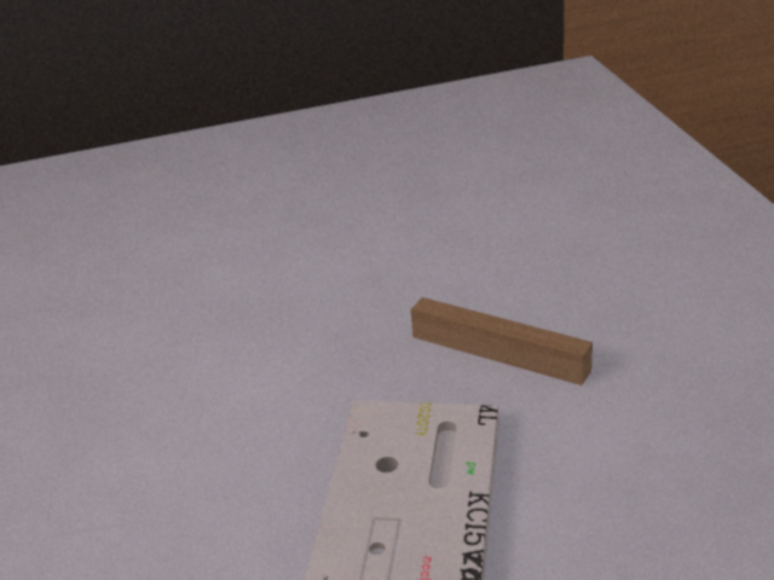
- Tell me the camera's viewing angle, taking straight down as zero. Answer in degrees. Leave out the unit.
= 56
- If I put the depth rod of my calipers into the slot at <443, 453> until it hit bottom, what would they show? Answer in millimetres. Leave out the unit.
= 5
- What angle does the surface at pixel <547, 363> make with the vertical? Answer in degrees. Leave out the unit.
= 0
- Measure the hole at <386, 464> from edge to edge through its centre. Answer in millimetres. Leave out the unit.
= 10
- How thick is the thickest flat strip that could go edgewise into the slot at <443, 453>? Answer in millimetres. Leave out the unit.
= 9
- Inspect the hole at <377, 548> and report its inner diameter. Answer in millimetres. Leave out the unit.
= 7
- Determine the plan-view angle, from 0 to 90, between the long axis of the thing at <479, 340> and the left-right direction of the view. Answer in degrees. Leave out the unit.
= 31
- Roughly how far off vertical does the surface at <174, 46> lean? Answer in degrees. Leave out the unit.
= 0
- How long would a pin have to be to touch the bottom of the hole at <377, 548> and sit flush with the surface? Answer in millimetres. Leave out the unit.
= 4
